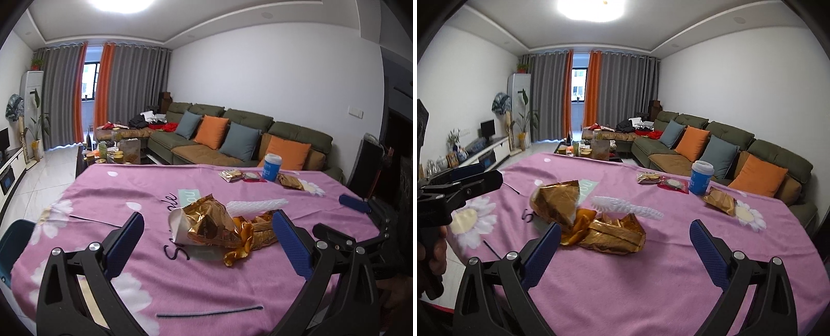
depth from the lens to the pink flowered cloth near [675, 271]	0.18 m
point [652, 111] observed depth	3.41 m
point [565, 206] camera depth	0.23 m
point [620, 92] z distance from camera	3.41 m
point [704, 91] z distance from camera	1.99 m
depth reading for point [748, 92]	1.22 m
